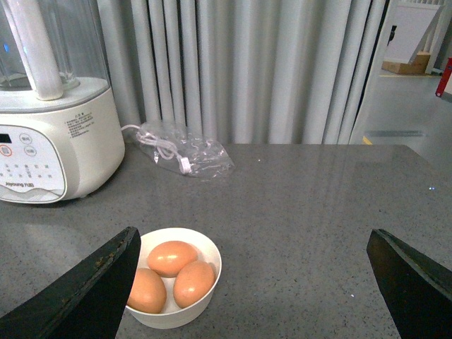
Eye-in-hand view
- gripper translation to the bowl at (177, 318): 5.6 centimetres to the left / 18.8 centimetres down / 8.8 centimetres forward
